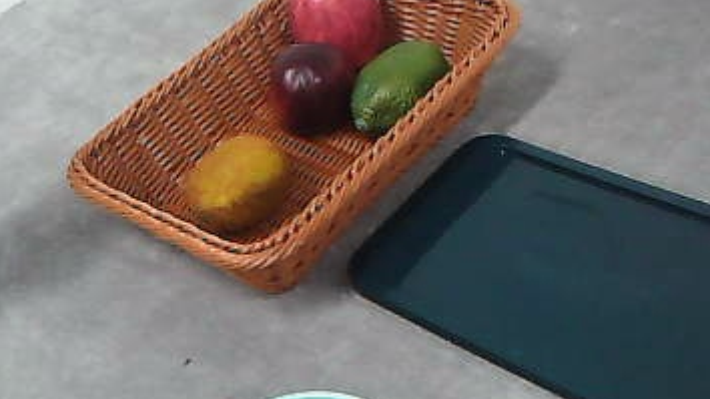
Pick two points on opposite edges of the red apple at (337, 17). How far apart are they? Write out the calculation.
True size ≈ 6.7 cm
Endpoints: (289, 17), (382, 17)
Size in the image = 382 − 289 = 93 px
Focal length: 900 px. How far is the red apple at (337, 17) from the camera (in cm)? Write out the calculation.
Depth = focal length × true size / size in the image = 900 × 6.7 / 93 = 64.8 cm
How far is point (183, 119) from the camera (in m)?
0.639
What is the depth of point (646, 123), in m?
0.608
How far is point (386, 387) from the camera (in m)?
0.507
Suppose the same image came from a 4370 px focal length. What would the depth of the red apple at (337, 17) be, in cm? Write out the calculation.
Depth = focal length × true size / size in the image = 4370 × 6.7 / 93 = 314.8 cm
